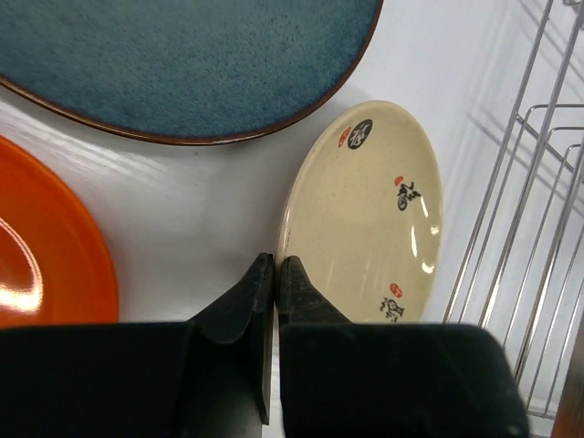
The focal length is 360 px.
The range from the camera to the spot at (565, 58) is 31.4 centimeters.
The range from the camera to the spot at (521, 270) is 30.5 centimeters.
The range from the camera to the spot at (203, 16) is 15.7 centimeters.
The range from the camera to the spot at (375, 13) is 18.2 centimeters.
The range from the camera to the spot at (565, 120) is 32.2 centimeters.
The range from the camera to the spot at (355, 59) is 17.7 centimeters.
